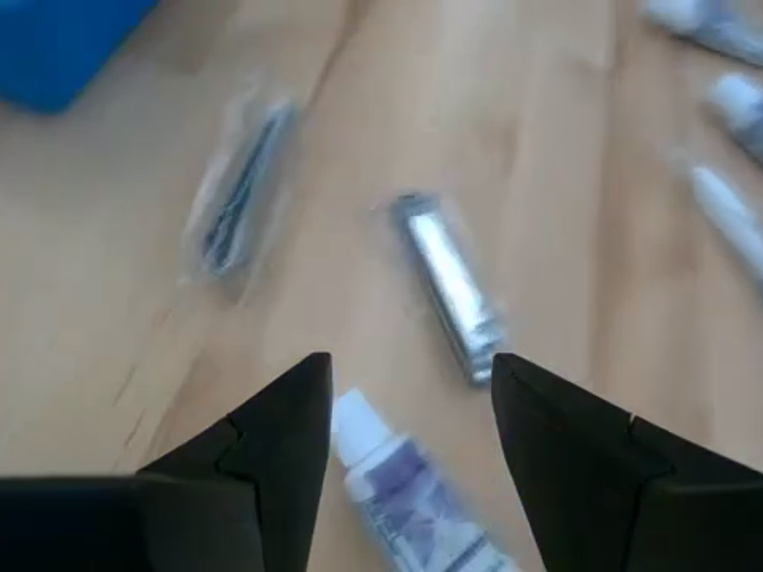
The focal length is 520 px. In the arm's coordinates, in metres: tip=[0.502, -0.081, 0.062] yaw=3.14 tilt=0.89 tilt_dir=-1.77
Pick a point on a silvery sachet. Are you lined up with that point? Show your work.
Silvery sachet: pixel (447, 289)
Where the gripper would land if it went straight down: (368, 431)
Error right in the picture ≈ 0.030 m
Error up in the picture ≈ 0.054 m
Picture right, in the arm's axes = (cos(yaw), sin(yaw)) = (cos(3.14), sin(3.14)) = (-1.000, 0.002)
Picture up, in the arm's axes = (-sin(yaw), cos(yaw)) = (-0.002, -1.000)
Move = error right × picture right + error up × picture up = 0.030 × (-1.000, 0.002) + 0.054 × (-0.002, -1.000) = (-0.030, -0.054) m
New position = tip + move = (0.502, -0.081) + (-0.030, -0.054) = (0.472, -0.135) m
Length of the move = √((-0.030)² + (-0.054)²) = 0.062 m
Lined up (within 0.02 m)? 0.062 ≥ 0.02, so no
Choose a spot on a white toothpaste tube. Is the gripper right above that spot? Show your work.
White toothpaste tube: pixel (404, 507)
Where the gripper would land if it went straight down: (368, 431)
Error right in the picture ≈ 0.011 m
Error up in the picture ≈ -0.019 m
Picture right, in the arm's axes = (cos(yaw), sin(yaw)) = (cos(3.14), sin(3.14)) = (-1.000, 0.002)
Picture up, in the arm's axes = (-sin(yaw), cos(yaw)) = (-0.002, -1.000)
Move = error right × picture right + error up × picture up = 0.011 × (-1.000, 0.002) + (-0.019) × (-0.002, -1.000) = (-0.011, 0.019) m
New position = tip + move = (0.502, -0.081) + (-0.011, 0.019) = (0.491, -0.062) m
Length of the move = √((-0.011)² + 0.019²) = 0.022 m
Lined up (within 0.02 m)? 0.022 ≥ 0.02, so no
